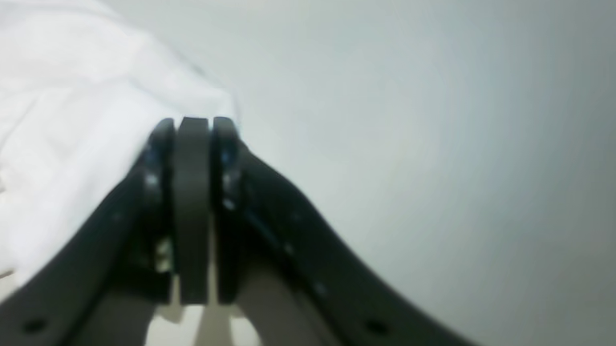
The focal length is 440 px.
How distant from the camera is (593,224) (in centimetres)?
22.2

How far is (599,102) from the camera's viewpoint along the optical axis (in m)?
0.235

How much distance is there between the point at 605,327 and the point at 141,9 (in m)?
0.262

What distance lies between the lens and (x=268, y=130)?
215mm

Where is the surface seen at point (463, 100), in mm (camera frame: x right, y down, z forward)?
(73, -35, 230)

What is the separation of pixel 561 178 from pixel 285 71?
0.452 ft

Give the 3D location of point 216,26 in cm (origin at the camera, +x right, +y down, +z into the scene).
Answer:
(-4.8, -7.6, 22.3)

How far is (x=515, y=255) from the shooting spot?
215mm

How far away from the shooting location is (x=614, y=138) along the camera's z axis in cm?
23.1

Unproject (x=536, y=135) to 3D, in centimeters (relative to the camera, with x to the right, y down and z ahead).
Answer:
(10.5, -1.8, 22.9)

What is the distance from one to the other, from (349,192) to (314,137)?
0.031m

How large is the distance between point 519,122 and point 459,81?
0.034 metres

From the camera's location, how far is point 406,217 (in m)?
0.213

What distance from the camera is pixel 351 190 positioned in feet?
0.700

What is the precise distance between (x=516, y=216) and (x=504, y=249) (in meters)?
0.017

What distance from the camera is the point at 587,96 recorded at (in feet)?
0.771

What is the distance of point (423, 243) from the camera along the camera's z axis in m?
0.211

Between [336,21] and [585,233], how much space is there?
0.151 meters
